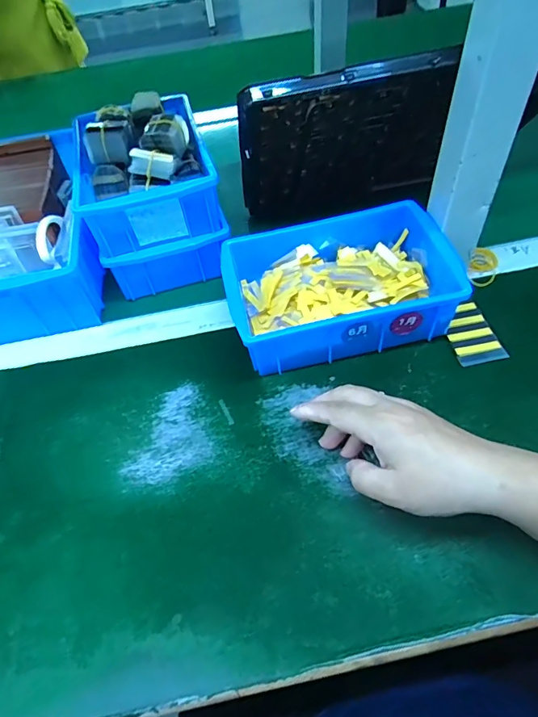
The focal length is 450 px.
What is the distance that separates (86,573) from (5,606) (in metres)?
0.06

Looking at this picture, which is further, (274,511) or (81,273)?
(81,273)

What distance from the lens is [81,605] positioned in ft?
1.02

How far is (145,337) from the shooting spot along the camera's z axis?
459 millimetres

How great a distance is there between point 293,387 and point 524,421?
194 mm

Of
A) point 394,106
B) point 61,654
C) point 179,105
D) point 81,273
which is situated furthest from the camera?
point 179,105

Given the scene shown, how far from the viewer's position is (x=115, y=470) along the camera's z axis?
37.4 cm

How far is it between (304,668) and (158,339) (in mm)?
306

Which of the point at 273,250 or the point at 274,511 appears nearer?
the point at 274,511

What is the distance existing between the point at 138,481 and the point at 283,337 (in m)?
0.17

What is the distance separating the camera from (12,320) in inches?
17.79

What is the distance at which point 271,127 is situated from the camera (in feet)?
1.30

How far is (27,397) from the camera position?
0.43 meters

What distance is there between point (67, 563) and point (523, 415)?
1.228ft

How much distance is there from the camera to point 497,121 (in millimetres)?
340

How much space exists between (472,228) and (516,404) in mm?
165

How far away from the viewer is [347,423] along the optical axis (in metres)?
0.30

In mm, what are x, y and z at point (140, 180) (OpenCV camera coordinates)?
(-127, -175, 445)

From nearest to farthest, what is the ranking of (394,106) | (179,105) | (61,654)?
(61,654)
(394,106)
(179,105)

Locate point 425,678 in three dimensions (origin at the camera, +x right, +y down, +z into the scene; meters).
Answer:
(0.144, 0.294, 0.416)

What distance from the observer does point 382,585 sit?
306mm

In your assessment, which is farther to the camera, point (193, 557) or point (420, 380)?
point (420, 380)

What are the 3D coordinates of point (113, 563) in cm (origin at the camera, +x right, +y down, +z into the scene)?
(-11.2, 14.7, 32.6)
